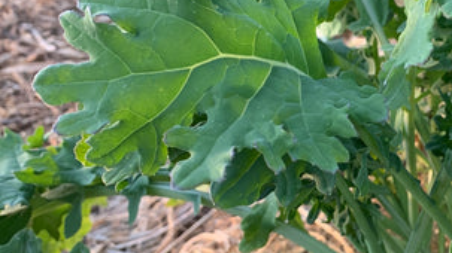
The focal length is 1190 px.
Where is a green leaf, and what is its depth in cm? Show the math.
Location: (203, 72)
Endpoints: (45, 69), (382, 101)
Apparent span = √((382 - 45)² + (101 - 69)²) = 339 px
Actual span ≈ 22.8 cm
Distance from the camera = focal length × actual span / apparent span = 1190 × 22.8 / 339 = 80.0 cm
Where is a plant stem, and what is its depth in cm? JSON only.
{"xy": [415, 191], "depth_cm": 92.2}
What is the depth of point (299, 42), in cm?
84.1
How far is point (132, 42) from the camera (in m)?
0.790
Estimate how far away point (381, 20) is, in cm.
103.3
